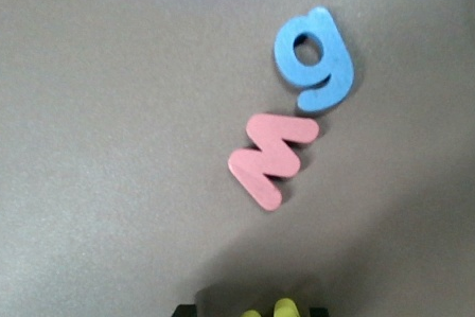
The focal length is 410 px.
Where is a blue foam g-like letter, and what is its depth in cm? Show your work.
Pixel: (327, 81)
Edges: (294, 17), (333, 105)
Span in the image = √((333 − 294)² + (105 − 17)²) = 96 px
Real span ≈ 3.3 cm
Distance = focal length × real span ÷ span in the image = 410 × 3.3 ÷ 96 = 14.1 cm
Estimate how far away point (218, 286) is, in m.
0.160
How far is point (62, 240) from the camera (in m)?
0.160
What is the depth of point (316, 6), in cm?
14.1
